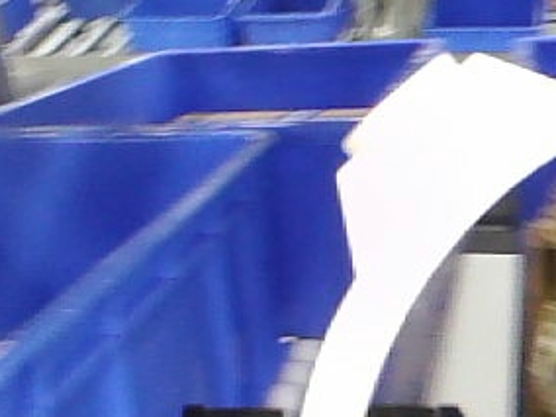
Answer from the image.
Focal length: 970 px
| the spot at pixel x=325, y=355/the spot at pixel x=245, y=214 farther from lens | the spot at pixel x=245, y=214 |
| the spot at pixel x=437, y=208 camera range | 4.1 in |
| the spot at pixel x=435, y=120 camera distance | 4.9 in |
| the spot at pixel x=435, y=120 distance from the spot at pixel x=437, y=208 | 0.9 in |
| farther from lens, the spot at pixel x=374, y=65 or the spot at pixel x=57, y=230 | the spot at pixel x=374, y=65 |
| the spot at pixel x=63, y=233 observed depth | 28.2 in |
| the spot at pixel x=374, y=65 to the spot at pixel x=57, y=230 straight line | 19.6 in |
